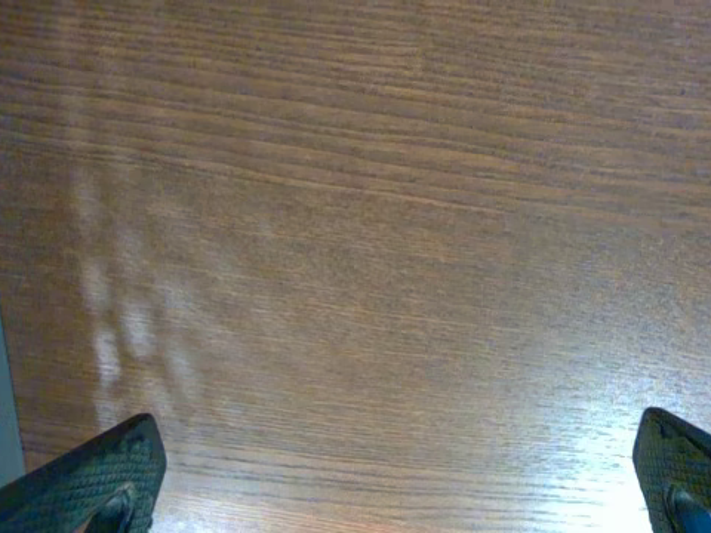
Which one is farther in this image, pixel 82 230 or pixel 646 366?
pixel 82 230

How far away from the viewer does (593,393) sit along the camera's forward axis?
214 mm

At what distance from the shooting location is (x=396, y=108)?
0.20 meters

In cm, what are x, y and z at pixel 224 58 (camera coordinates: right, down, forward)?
(-5.3, -8.6, 20.4)

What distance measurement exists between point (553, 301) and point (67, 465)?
185 mm

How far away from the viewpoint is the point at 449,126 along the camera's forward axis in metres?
0.19

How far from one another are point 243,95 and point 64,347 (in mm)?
161

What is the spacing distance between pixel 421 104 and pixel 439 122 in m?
0.01

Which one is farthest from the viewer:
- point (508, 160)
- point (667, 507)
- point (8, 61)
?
point (8, 61)

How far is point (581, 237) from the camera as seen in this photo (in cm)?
19.6

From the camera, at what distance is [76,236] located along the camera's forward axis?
0.787 feet

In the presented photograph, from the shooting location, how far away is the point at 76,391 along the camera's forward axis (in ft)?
0.87

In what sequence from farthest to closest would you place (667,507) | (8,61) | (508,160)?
(8,61) > (508,160) > (667,507)

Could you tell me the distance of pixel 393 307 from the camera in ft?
0.72

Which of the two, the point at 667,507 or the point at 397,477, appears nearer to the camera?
the point at 667,507

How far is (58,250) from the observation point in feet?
0.80

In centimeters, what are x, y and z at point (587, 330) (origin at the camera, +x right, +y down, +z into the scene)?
(10.4, 2.9, 20.6)

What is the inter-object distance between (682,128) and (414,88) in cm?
10.7

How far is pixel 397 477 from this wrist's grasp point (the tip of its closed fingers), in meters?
0.17

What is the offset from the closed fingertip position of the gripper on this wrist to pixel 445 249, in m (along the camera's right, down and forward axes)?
(0.031, -0.041, 0.114)

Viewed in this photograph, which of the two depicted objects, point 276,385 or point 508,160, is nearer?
point 508,160

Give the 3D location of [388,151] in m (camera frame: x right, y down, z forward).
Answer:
(0.014, -0.048, 0.202)

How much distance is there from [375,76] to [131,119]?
0.357 ft

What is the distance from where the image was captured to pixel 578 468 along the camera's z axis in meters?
0.23

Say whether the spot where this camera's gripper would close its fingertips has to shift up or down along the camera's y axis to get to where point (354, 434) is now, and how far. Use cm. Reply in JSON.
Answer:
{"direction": "down", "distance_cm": 5.1}

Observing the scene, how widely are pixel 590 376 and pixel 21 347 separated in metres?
0.28

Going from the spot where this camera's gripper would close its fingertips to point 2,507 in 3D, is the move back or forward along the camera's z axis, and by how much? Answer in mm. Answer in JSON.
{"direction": "back", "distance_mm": 29}
